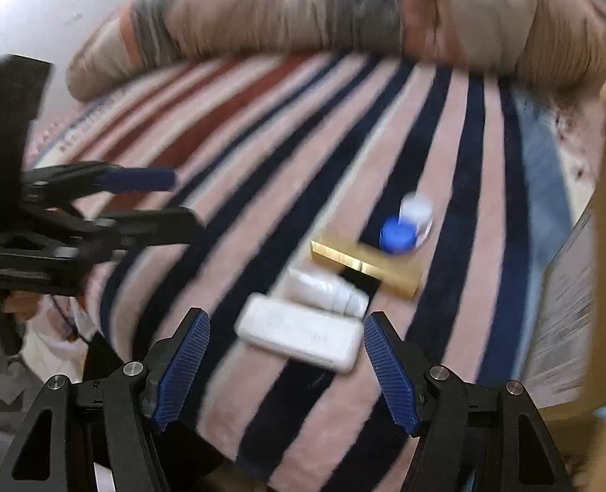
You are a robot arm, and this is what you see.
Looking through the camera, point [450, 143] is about 292 mm away.
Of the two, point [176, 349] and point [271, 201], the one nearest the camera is point [176, 349].
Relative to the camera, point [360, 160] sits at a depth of 288 mm.
